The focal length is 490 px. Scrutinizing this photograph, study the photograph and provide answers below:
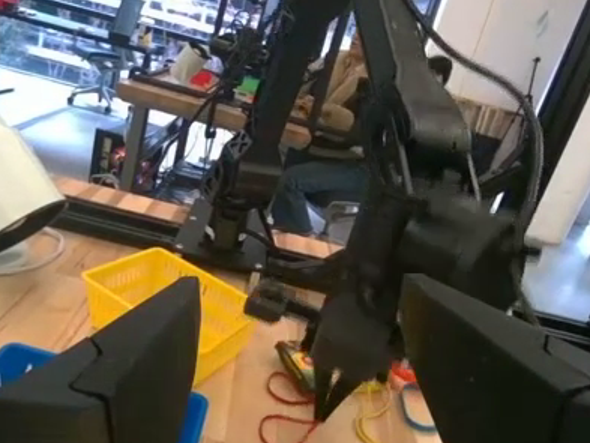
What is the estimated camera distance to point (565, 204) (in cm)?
390.9

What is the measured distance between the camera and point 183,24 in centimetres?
388.6

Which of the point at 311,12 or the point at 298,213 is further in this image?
the point at 298,213

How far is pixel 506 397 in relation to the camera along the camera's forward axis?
0.07m

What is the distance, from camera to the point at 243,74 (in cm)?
184.6

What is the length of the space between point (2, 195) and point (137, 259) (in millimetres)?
145

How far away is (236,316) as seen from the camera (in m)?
0.50

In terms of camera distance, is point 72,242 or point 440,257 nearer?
point 440,257

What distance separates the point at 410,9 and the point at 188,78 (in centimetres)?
179.6

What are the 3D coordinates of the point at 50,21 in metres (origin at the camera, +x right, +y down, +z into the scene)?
(-1.985, -1.620, 3.765)

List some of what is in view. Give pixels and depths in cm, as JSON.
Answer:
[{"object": "yellow bin", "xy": [131, 284], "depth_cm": 51.0}]

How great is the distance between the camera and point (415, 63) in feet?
1.25

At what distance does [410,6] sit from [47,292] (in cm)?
45.1

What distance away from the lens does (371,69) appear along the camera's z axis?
1.273 feet

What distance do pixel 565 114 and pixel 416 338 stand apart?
60.0 centimetres

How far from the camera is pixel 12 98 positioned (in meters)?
3.91

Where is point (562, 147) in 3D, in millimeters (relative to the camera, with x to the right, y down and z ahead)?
(327, -91, 614)

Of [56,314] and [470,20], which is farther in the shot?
[470,20]
